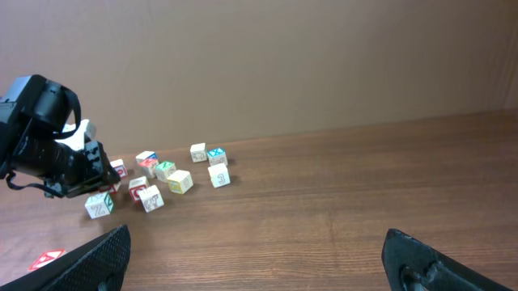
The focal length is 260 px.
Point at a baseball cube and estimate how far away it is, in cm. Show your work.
Position in the image: (180, 179)
Opposite edges: (170, 189), (190, 174)
Size in the image = sqrt((190 - 170)^2 + (189 - 174)^2) = 25 px
Actual size: about 4.4 cm
Distance from the camera = focal length * actual size / size in the image = 260 * 4.4 / 25 = 45.8 cm
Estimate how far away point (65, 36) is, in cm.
55.5
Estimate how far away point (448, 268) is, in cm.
6.5
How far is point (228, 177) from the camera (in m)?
0.474
